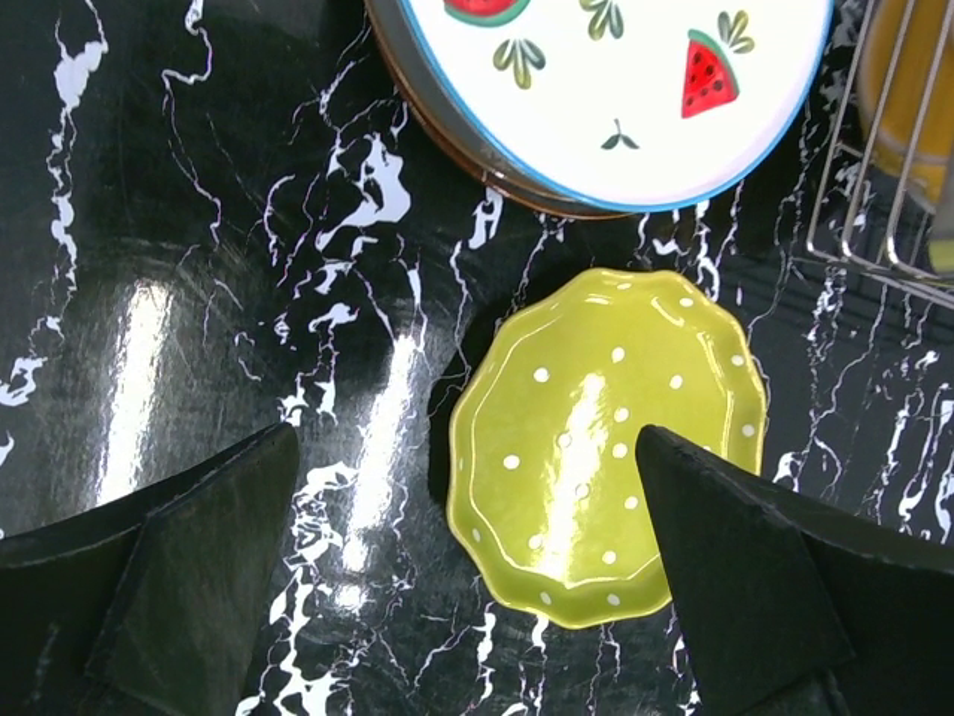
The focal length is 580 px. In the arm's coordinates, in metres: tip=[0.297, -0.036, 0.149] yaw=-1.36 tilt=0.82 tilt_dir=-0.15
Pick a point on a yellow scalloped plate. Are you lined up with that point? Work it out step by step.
Yellow scalloped plate: pixel (623, 351)
Where the gripper would land if it went straight down: (372, 373)
Error right in the picture: about 0.134 m
Error up in the picture: about 0.008 m
Picture right, in the arm's axes = (cos(yaw), sin(yaw)) = (cos(-1.36), sin(-1.36)) = (0.209, -0.978)
Picture up, in the arm's axes = (-sin(yaw), cos(yaw)) = (0.978, 0.209)
Move = error right * picture right + error up * picture up = 0.134 * (0.209, -0.978) + 0.008 * (0.978, 0.209) = (0.036, -0.129) m
Target = tip + move = (0.297, -0.036) + (0.036, -0.129) = (0.333, -0.165) m
Distance to move = sqrt(0.036^2 + (-0.129)^2) = 0.134 m
Lined up (within 0.02 m)? 0.134 >= 0.02, so no
